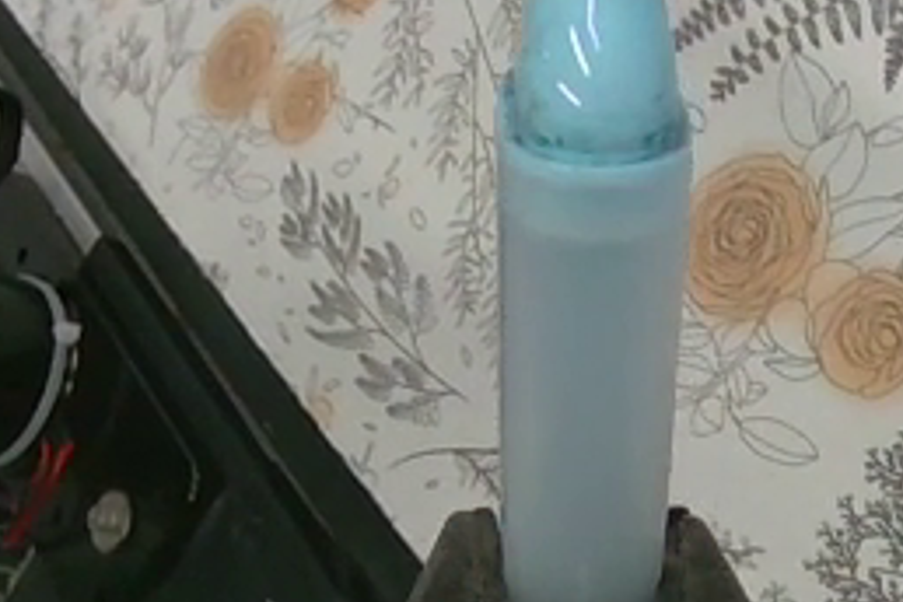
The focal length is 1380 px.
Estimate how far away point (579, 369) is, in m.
0.104
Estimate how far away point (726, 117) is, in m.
0.322
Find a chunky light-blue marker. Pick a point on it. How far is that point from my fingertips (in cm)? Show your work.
Where the fingertips would meet: at (594, 553), depth ≈ 14.9 cm
Chunky light-blue marker: at (593, 131), depth ≈ 9.4 cm
Ahead = object depth − fingertip depth = 9.4 − 14.9 = -5.5 cm
Right of the fingertips ≈ 0.0 cm
Down from the fingertips ≈ -3.6 cm
Distance = √(ahead² + right² + down²) = √((-5.5)² + 0.0² + (-3.6)²) = 6.6 cm
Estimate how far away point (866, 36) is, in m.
0.303
